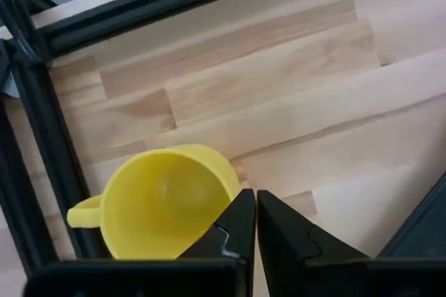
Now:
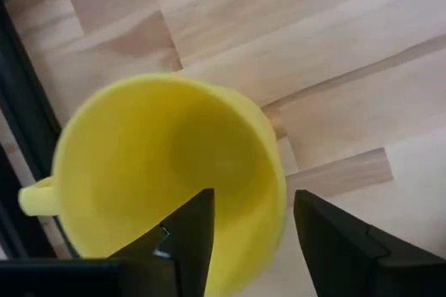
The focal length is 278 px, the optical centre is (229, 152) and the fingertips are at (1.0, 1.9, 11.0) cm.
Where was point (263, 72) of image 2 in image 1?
[233, 135]
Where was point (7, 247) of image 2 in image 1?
[24, 256]
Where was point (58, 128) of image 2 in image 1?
[77, 163]
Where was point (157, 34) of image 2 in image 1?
[160, 104]
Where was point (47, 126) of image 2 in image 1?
[70, 162]
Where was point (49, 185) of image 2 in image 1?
[90, 208]
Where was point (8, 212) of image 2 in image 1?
[29, 227]
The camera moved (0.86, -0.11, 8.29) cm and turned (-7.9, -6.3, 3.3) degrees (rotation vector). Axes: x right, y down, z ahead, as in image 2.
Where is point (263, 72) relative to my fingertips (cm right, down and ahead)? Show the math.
Match in image 1: (233, 135)
Lens distortion: small
Corrected for the turn = (233, 135) rotated by (7.9, 6.3, -3.3) degrees = (262, 95)
Parallax in y = 95 - 72 = 23 px
Pixels from centre = 95 - 152 = -57 px
Depth = (focal length * move down - pixels from centre * move ahead) / parallax = (278 * (-0.11) - (-57) * 8.29) / 23 = (-30.58 - (-472.53)) / 23 = 441.95 / 23 = 19.2 cm
Right of the camera = (x - centre x) * depth / focal length = (263 - 229) * 19.2 / 278 = 2.3 cm
Down from the camera = (y - centre y) * depth / focal length = (72 - 152) * 19.2 / 278 = -5.5 cm
From the fingertips = (right, down, depth) - fingertips = (2.3, -5.5, 19.2) - (1.0, 1.9, 11.0) = (1.3, -7.4, 8.2) cm
Between the fingers? no
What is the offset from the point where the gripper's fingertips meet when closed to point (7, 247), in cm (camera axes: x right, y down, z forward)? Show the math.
Match in image 1: (24, 256)
Lens distortion: small
Corrected for the turn = (24, 256) rotated by (7.9, 6.3, -3.3) degrees = (79, 218)
Parallax in x = 79 - 7 = 72 px
Pixels from centre = 79 - 229 = -150 px
Depth = (focal length * move right - pixels from centre * move ahead) / parallax = (278 * 0.86 - (-150) * 8.29) / 72 = (239.08 - (-1243.5)) / 72 = 1482.58 / 72 = 20.6 cm
Right of the camera ≈ -16.7 cm
Down from the camera ≈ 7.2 cm
From the fingertips = (right, down, depth) - fingertips = (-16.7, 7.2, 20.6) - (1.0, 1.9, 11.0) = (-17.7, 5.3, 9.6) cm
Between the fingers? no
